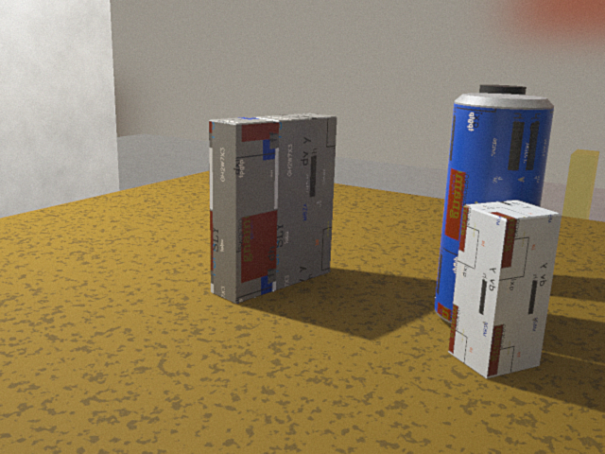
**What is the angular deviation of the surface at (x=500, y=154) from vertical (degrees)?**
0

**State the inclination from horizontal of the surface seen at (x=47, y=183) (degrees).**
90

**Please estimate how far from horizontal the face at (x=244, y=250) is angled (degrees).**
90

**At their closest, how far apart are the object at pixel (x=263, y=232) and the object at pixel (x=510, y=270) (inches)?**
5.0

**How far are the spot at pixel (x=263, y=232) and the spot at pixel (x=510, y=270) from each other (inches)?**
6.3

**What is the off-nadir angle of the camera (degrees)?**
74

